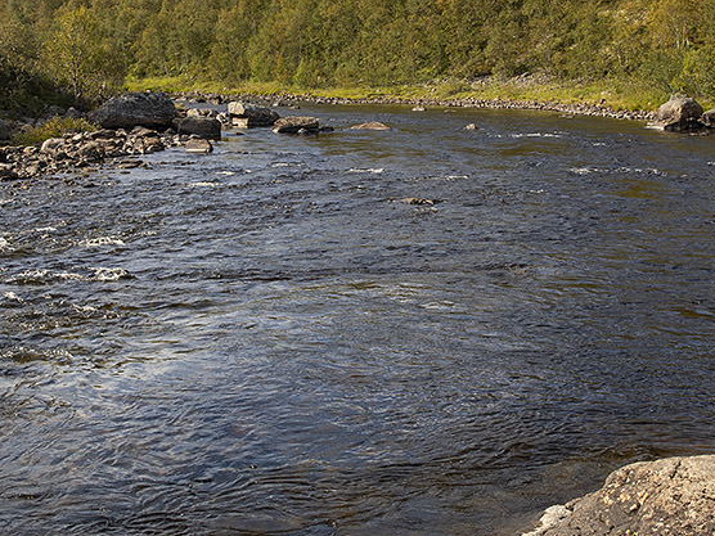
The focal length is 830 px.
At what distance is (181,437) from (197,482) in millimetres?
1590

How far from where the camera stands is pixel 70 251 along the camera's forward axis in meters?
26.6

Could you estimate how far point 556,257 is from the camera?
25231 millimetres

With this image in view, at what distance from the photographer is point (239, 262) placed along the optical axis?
25.4m

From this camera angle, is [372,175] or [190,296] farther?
[372,175]

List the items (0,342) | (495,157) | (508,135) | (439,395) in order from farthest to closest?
1. (508,135)
2. (495,157)
3. (0,342)
4. (439,395)

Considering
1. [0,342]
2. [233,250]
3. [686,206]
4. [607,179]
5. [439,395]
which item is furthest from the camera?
[607,179]

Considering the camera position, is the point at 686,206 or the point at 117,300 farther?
the point at 686,206

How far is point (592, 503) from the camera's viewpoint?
10435 millimetres

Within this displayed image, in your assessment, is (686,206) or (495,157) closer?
(686,206)

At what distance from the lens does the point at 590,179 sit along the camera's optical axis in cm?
4081

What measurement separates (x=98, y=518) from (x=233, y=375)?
5.29 metres

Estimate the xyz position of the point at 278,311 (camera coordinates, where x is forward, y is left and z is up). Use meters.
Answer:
(20.37, 1.92, -1.04)

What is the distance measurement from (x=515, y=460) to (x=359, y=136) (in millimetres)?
54576

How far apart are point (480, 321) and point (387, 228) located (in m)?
11.1

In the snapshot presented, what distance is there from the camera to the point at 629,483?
1027 cm

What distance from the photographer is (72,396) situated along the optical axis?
15.1 meters

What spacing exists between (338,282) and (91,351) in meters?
7.59

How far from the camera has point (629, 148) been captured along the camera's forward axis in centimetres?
5400

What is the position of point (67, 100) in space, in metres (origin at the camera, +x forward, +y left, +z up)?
(74.77, 26.17, 15.17)

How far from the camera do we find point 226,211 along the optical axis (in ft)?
111

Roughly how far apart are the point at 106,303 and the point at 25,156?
3226 cm

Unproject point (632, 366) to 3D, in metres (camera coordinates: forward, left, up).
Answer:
(16.33, -5.36, -1.91)
